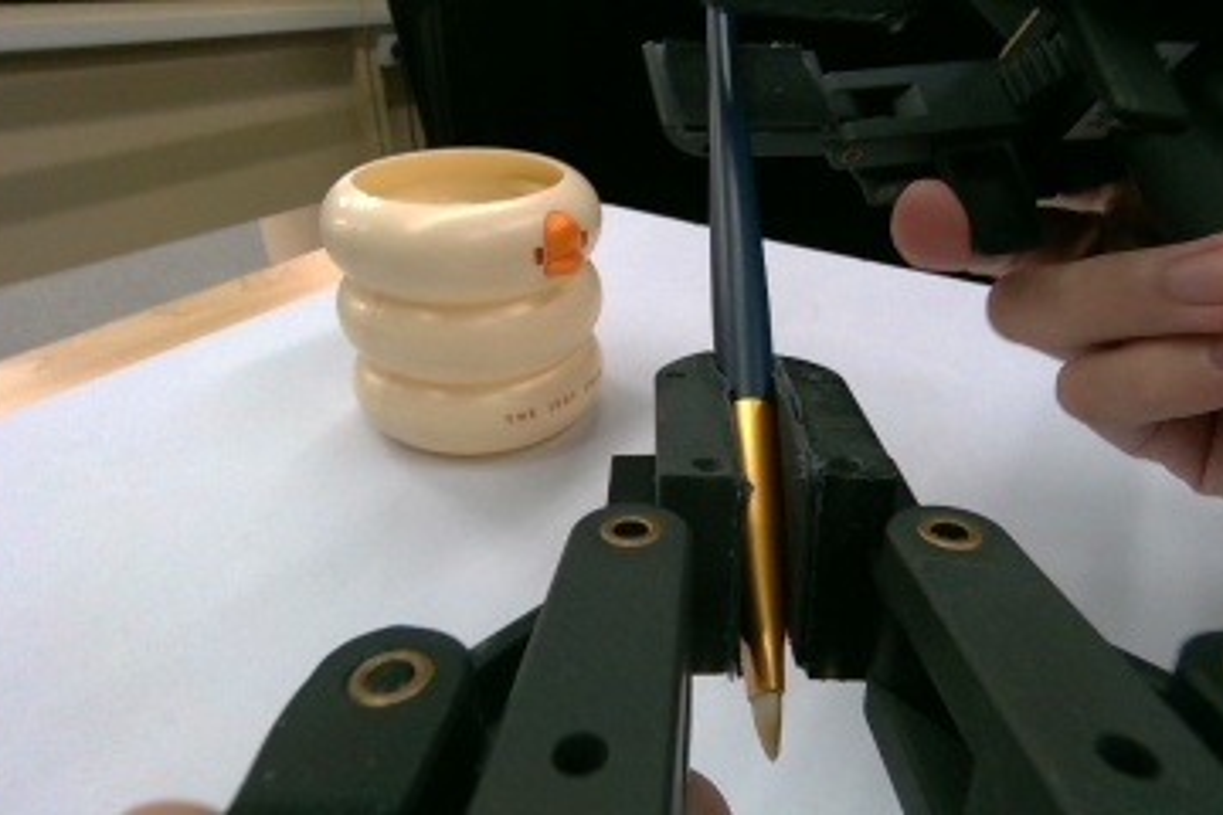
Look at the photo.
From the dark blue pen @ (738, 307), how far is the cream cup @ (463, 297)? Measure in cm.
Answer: 16.3 cm
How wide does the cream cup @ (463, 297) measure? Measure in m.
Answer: 0.097 m
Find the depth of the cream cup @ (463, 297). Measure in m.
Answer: 0.252 m
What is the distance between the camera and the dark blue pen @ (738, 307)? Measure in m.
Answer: 0.112 m
